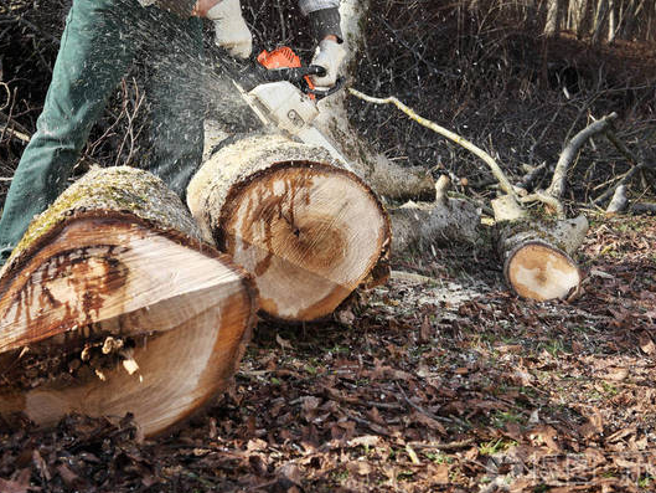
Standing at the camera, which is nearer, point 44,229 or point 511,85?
point 44,229

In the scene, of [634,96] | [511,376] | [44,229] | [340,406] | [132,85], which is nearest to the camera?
[44,229]

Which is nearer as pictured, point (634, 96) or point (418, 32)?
point (418, 32)

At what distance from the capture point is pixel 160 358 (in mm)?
1868

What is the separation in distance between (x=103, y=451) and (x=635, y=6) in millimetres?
15183

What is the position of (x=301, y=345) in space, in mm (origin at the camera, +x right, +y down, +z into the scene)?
(-98, 373, 2681)

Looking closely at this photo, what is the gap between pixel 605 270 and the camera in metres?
4.23

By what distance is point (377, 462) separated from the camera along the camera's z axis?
1840 mm

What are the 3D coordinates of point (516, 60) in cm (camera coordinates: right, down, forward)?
(266, -263, 998)

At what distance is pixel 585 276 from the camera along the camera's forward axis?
354cm

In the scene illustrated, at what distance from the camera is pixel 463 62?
28.4ft

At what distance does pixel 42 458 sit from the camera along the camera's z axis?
5.42 feet

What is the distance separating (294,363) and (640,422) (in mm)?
1116

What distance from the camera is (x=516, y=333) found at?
3.06 metres

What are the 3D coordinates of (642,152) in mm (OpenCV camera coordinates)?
(3110, -931, 7008)

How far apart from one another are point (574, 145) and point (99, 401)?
458cm

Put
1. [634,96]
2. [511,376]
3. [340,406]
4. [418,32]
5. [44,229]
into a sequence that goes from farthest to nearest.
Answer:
[634,96] > [418,32] > [511,376] > [340,406] > [44,229]

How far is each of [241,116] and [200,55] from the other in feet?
1.10

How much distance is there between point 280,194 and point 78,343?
3.13 feet

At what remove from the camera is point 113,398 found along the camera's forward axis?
186 centimetres

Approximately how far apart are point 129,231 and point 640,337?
2205 mm

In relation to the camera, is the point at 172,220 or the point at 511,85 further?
the point at 511,85

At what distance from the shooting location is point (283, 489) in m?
1.64
